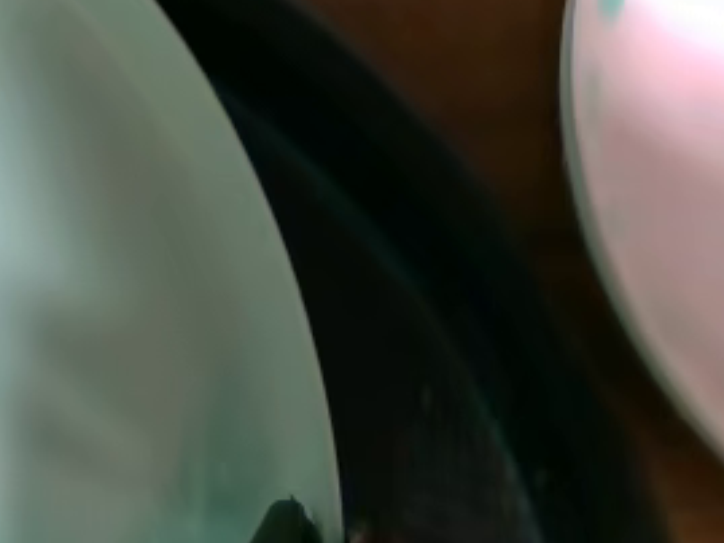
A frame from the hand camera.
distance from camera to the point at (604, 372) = 18.5 centimeters
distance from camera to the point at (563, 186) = 19.0 centimeters
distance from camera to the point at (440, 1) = 19.3 centimeters
